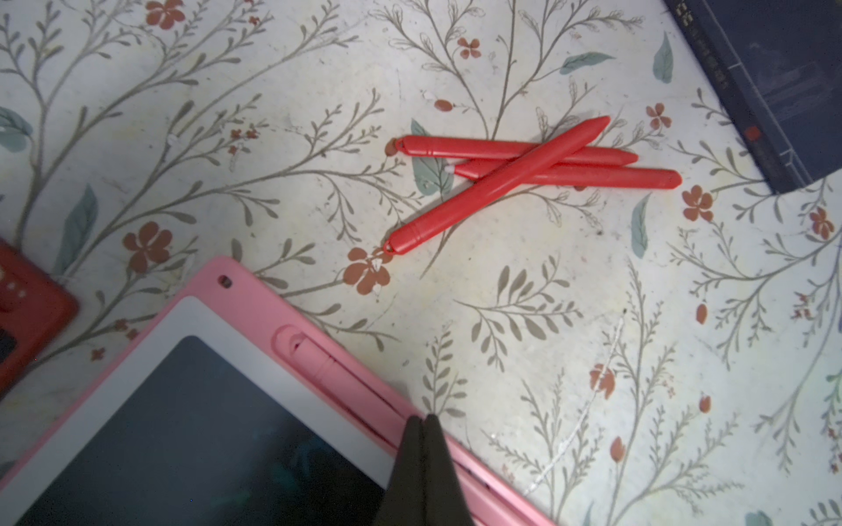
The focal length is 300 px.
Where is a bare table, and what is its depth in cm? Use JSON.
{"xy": [546, 318], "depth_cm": 12.1}
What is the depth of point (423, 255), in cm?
11.7
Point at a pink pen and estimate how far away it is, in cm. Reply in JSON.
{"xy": [326, 364], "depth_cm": 9.9}
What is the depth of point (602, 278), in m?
0.13
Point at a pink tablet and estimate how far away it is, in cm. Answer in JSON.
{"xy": [246, 291], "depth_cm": 10.0}
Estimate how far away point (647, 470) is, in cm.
11.7
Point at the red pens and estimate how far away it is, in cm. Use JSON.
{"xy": [523, 164], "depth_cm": 12.2}
